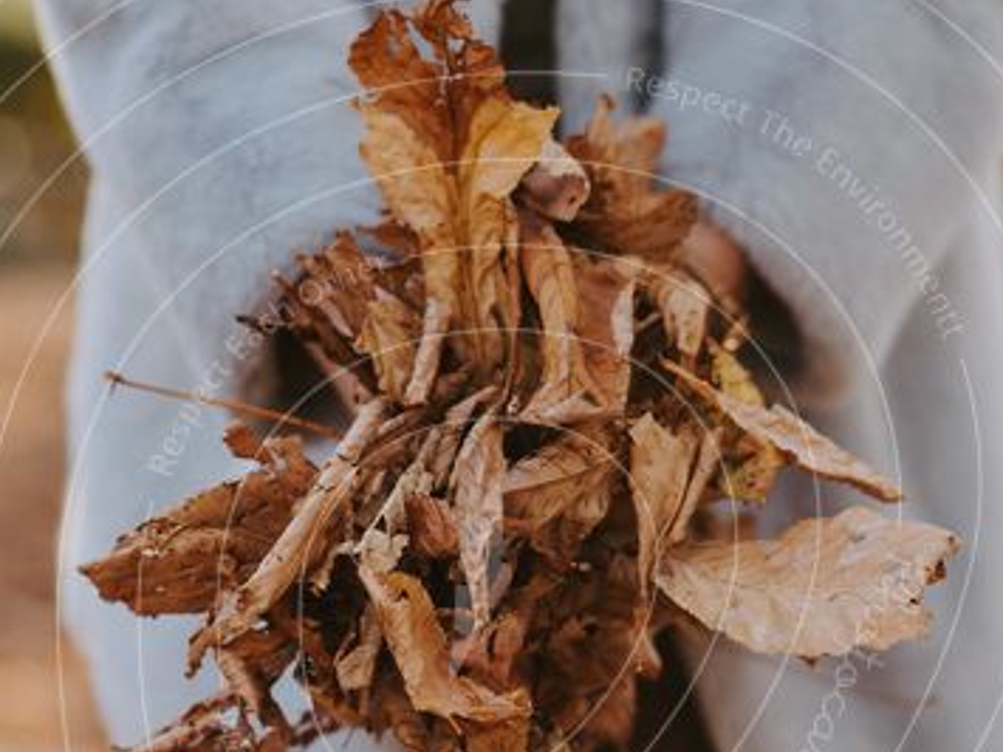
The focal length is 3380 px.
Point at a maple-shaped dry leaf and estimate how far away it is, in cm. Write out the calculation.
Location: (447, 165)
Edge pixels: (428, 1), (478, 366)
Size in the image = sqrt((478 - 428)^2 + (366 - 1)^2) = 368 px
Actual size ≈ 14.3 cm
Distance = focal length * actual size / size in the image = 3380 * 14.3 / 368 = 131.3 cm
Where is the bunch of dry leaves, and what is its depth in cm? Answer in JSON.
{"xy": [504, 462], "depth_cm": 130.9}
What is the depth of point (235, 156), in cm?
143.1
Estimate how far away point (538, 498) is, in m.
1.308
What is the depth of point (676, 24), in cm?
146.4
